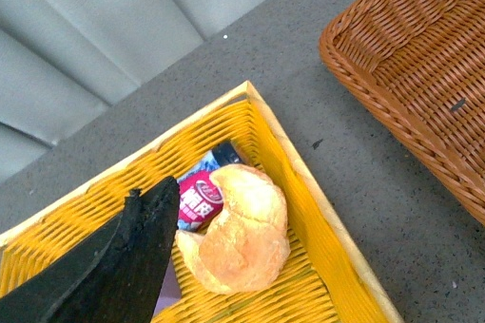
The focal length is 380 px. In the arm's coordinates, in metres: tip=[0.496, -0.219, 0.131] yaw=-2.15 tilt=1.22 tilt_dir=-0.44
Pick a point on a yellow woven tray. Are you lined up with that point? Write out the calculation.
Yellow woven tray: pixel (327, 296)
Where the gripper would land if it went straight down: (399, 309)
Gap right in the picture ≈ -0.054 m
Gap up in the picture ≈ 0.023 m
Picture right, in the arm's axes = (cos(yaw), sin(yaw)) = (cos(-2.15), sin(-2.15)) = (-0.547, -0.837)
Picture up, in the arm's axes = (-sin(yaw), cos(yaw)) = (0.837, -0.547)
Move = gap right * picture right + gap up * picture up = -0.054 * (-0.547, -0.837) + 0.023 * (0.837, -0.547) = (0.049, 0.033) m
Goal = tip + move = (0.496, -0.219) + (0.049, 0.033) = (0.545, -0.186) m
Distance to move = sqrt(0.049^2 + 0.033^2) = 0.059 m
Lined up (within 0.02 m)? 0.059 >= 0.02, so no
